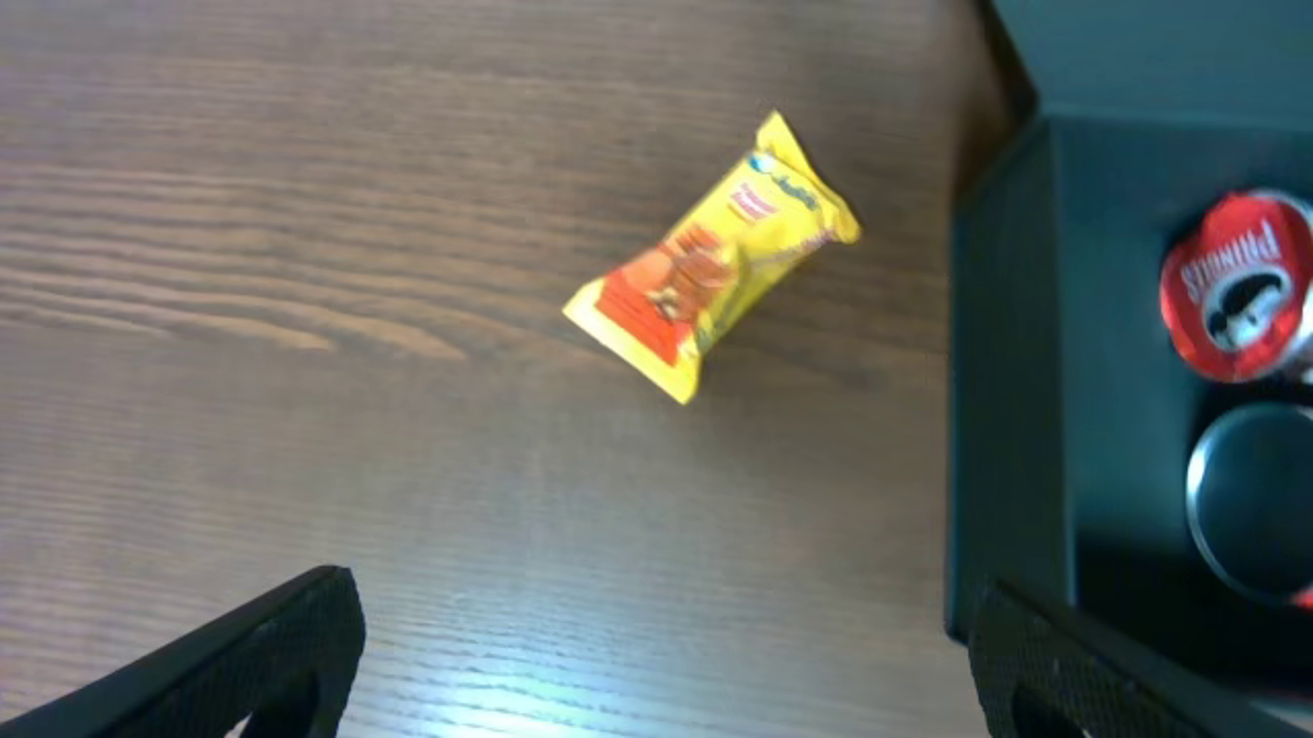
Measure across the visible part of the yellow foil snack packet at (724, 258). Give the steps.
True size ≈ 10.9 cm
Edge pixels: (623, 355), (814, 172)
Size in the image = √((814 − 623)² + (355 − 172)²) = 265 px
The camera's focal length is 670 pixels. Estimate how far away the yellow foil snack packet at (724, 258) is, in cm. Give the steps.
Depth = focal length × true size / size in the image = 670 × 10.9 / 265 = 27.6 cm
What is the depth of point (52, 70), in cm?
32.9
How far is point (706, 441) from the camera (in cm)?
28.1
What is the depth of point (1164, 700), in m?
0.060
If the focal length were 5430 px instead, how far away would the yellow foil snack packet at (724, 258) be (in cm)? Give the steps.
Depth = focal length × true size / size in the image = 5430 × 10.9 / 265 = 223.3 cm
